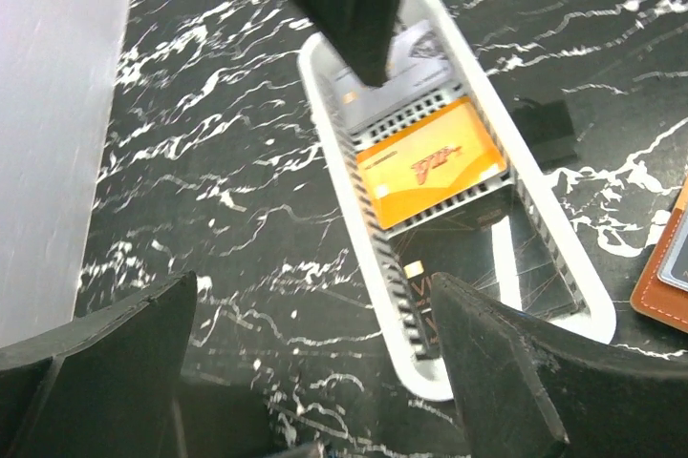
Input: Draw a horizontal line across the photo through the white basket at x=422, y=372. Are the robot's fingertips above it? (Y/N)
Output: Y
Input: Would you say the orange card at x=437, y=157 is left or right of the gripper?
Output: Right
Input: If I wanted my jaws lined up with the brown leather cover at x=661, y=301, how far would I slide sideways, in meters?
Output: Right by 0.156 m
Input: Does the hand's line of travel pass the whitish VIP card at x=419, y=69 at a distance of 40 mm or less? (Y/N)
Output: N
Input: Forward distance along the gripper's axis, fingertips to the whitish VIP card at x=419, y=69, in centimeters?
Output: ~19.7 cm
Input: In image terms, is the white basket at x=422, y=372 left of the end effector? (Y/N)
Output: N
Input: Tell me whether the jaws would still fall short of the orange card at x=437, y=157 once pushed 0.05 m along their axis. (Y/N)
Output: Y
